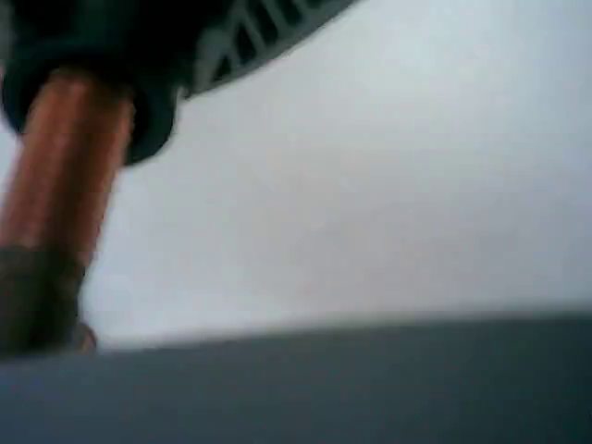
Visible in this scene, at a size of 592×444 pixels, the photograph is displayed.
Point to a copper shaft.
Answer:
(65,167)

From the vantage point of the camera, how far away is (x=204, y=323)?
0.220 meters

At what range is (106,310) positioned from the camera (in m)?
0.218
